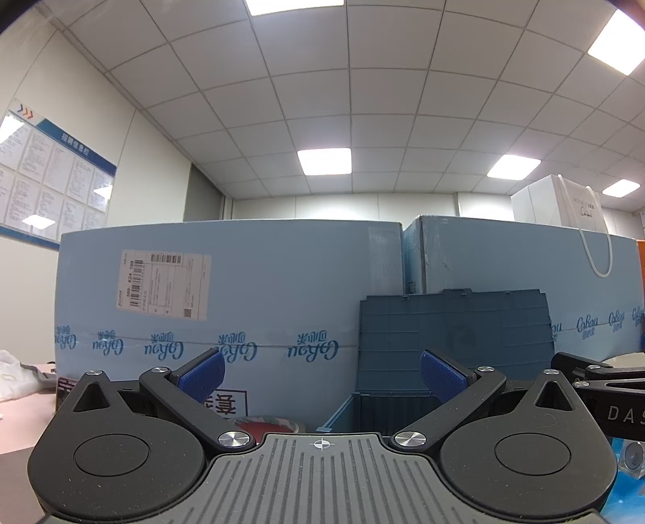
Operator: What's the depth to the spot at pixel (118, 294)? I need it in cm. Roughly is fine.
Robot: about 30 cm
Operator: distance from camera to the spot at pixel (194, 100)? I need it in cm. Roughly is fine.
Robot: about 203 cm
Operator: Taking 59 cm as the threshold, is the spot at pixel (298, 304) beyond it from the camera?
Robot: no
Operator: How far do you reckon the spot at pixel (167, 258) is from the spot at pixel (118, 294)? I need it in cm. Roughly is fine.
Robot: about 8 cm
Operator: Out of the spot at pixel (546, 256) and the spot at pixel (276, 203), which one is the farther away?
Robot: the spot at pixel (276, 203)
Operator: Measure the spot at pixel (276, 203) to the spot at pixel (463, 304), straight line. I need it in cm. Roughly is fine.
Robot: about 407 cm
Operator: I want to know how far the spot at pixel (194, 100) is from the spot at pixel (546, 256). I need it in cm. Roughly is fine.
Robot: about 263 cm
